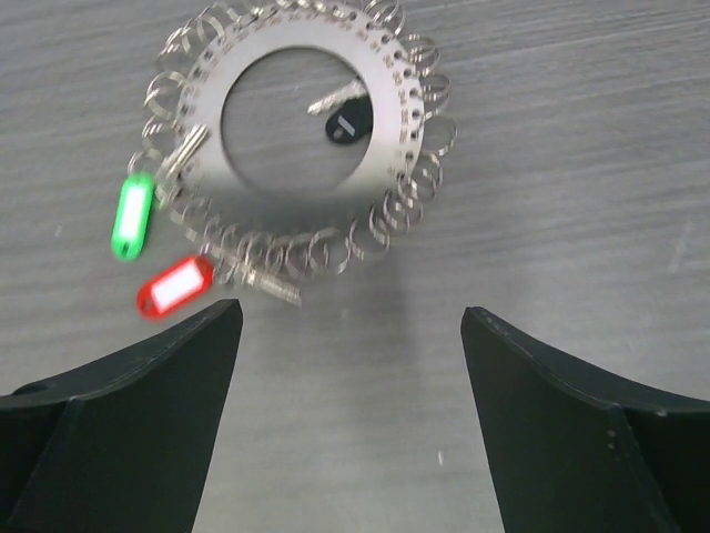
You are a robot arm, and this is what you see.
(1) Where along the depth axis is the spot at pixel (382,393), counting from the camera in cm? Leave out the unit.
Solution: 22.9
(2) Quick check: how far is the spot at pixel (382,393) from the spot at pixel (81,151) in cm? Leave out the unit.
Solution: 22.0
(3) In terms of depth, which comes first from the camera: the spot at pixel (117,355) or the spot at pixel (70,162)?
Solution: spot at pixel (117,355)
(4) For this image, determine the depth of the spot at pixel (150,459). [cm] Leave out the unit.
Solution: 8.9
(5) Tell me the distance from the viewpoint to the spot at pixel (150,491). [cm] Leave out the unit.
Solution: 8.9
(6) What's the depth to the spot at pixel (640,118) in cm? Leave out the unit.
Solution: 22.5
